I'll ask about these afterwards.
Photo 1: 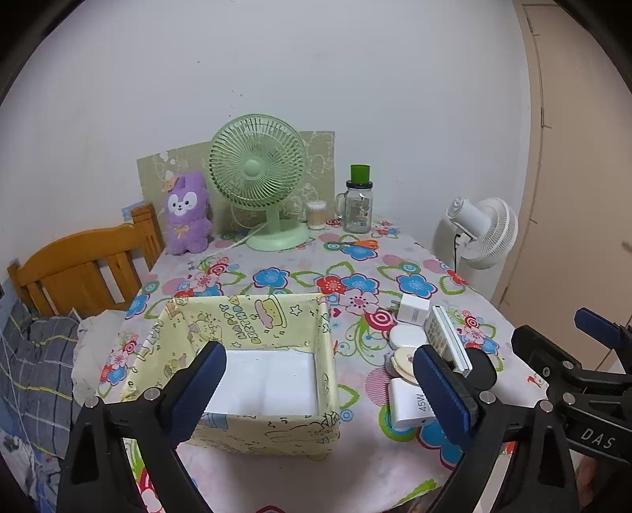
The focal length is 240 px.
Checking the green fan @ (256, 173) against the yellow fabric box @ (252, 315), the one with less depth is the yellow fabric box.
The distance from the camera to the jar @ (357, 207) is 0.625 m.
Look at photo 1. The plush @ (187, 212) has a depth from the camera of 0.547 m.
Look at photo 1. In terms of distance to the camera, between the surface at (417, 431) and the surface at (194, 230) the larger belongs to the surface at (194, 230).
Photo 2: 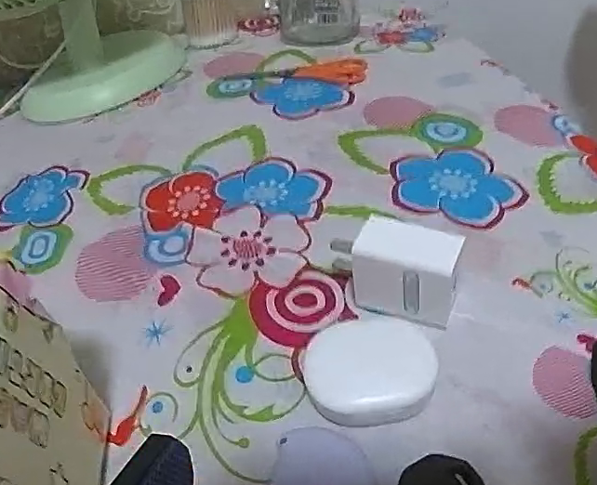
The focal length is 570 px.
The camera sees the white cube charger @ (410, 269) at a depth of 0.238 m.
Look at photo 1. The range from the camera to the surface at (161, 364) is 0.214 m.
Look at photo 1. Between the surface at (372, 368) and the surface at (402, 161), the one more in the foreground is the surface at (372, 368).
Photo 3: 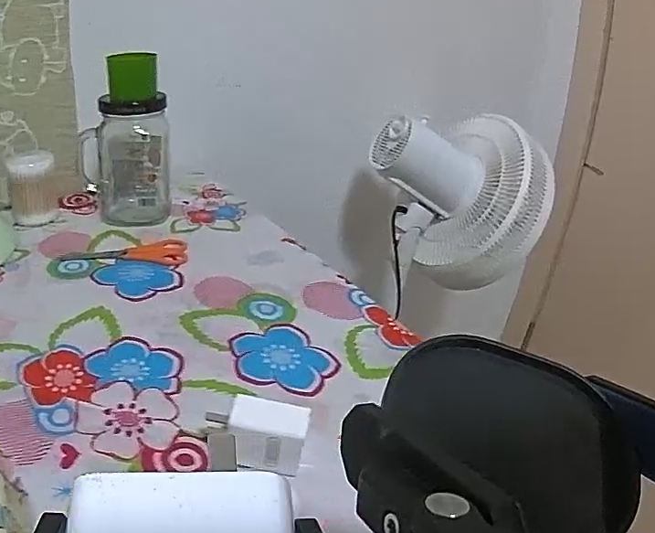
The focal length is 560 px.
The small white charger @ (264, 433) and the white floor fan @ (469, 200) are 0.612 m apart.
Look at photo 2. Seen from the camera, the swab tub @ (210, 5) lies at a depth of 0.545 m.
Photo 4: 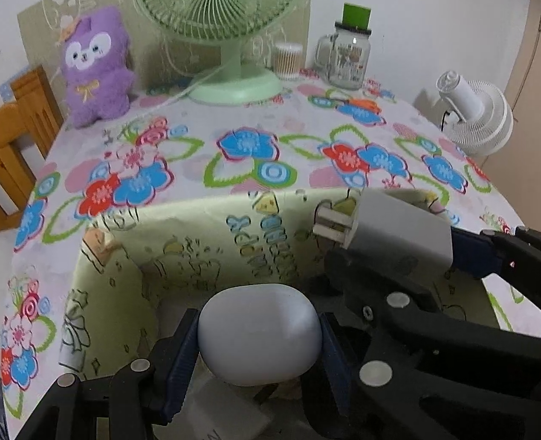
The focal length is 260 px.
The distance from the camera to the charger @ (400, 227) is 0.095 m.
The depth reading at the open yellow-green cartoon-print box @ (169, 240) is 0.126 m.
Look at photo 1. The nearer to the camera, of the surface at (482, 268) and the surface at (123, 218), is the surface at (123, 218).
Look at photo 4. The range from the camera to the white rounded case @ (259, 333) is 0.097 m.
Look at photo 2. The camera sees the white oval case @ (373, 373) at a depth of 0.218 m.
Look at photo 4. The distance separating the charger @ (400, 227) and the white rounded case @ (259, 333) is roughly 0.071 m.
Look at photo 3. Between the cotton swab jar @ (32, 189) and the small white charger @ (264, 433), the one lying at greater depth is the cotton swab jar.
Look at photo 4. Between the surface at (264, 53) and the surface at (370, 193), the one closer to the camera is the surface at (370, 193).
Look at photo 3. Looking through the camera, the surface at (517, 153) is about 0.794 m away.
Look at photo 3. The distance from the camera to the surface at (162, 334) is 0.425 m.
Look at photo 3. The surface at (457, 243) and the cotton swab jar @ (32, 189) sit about 0.581 m from each other.
